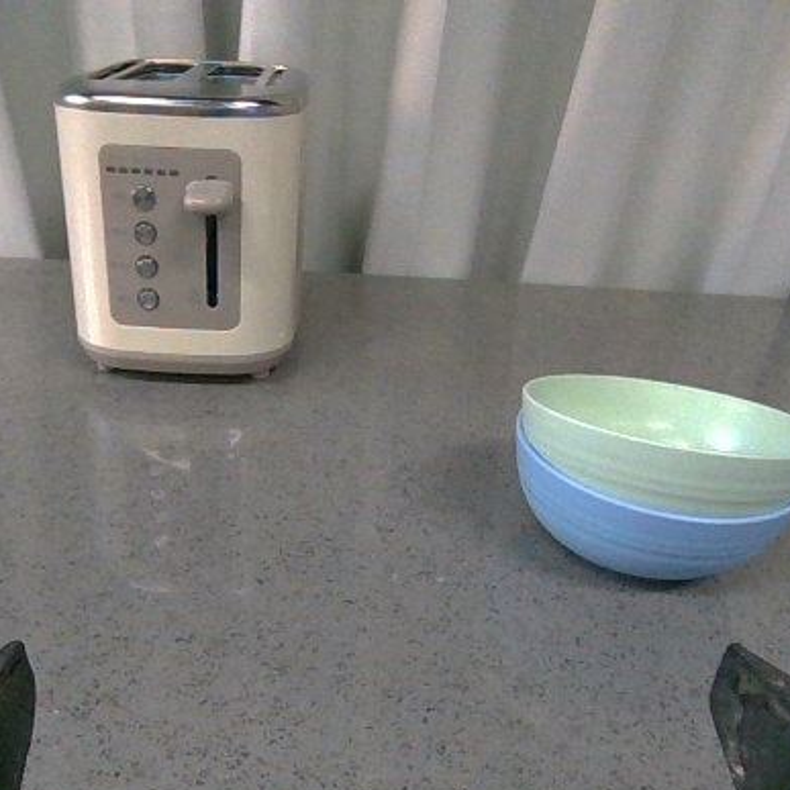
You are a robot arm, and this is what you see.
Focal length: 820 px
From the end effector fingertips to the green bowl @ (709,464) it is 28 cm.
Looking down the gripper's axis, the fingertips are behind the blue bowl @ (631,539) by 22 cm.
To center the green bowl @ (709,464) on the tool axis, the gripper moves 16 cm right and 8 cm down.
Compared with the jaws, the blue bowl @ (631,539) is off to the right.
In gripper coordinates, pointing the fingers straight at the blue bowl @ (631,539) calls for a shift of 14 cm right and 12 cm down.
